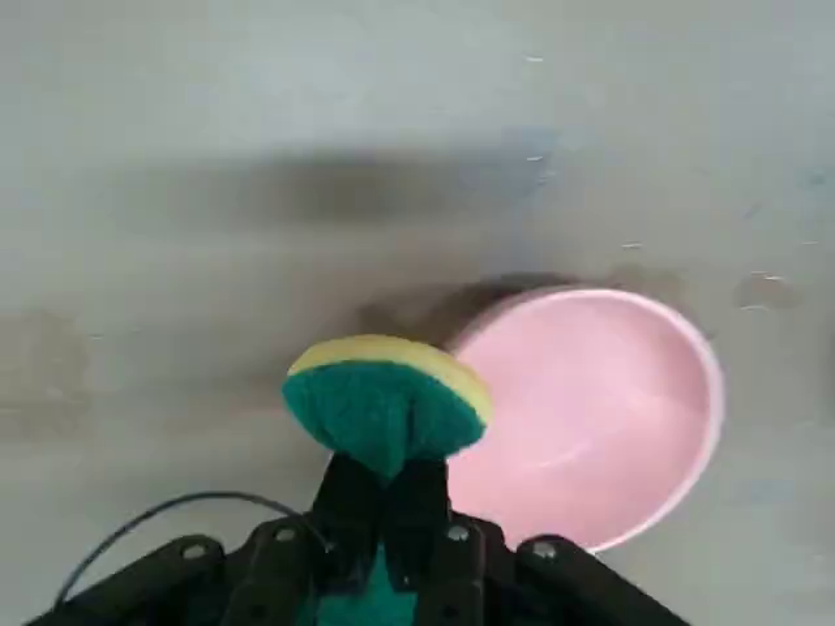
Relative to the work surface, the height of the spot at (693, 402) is 4.7cm.
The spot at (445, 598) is 17.2cm above the work surface.
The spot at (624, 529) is 5.5cm above the work surface.
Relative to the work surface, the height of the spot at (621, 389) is 1.6cm.
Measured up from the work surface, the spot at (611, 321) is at 2.1cm.
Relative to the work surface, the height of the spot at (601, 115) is 0.0cm.
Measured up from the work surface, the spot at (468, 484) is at 2.1cm.
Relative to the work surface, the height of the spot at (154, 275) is 0.0cm.
